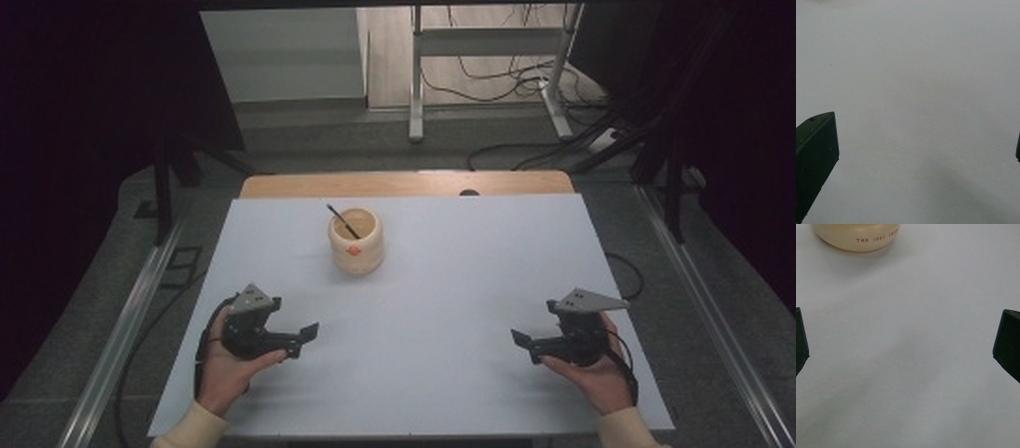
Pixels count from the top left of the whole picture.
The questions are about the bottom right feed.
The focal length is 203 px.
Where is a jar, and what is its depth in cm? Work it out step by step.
Position in the image: (856, 235)
Endpoints: (819, 238), (895, 238)
Size in the image = 895 - 819 = 76 px
True size ~ 8.2 cm
Distance from the camera = focal length * true size / size in the image = 203 * 8.2 / 76 = 21.9 cm
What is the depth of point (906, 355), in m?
0.170
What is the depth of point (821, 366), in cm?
15.3
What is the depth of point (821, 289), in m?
0.191
